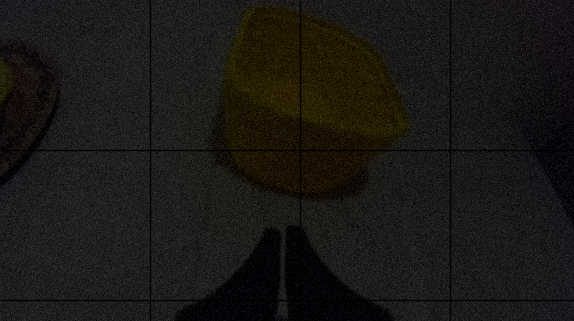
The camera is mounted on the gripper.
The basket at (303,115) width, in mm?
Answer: 154 millimeters
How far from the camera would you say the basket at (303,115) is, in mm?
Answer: 239 millimeters
